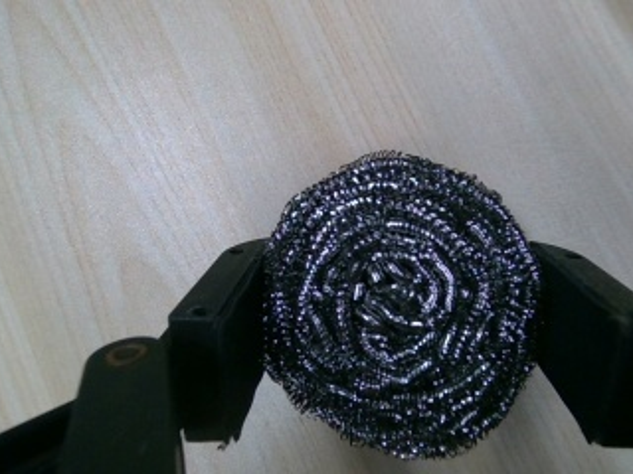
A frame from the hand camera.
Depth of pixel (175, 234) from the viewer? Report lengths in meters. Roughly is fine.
0.12 meters from the camera.
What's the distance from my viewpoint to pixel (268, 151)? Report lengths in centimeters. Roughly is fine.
Its depth is about 12 centimeters.
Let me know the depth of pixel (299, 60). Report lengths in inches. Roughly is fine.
Somewhere near 5 inches.
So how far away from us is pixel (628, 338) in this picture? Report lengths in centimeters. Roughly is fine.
Its depth is about 6 centimeters.
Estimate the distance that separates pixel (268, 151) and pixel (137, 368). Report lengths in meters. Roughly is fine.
Best guess: 0.07 meters.
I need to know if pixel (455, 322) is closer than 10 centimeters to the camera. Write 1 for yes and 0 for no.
1
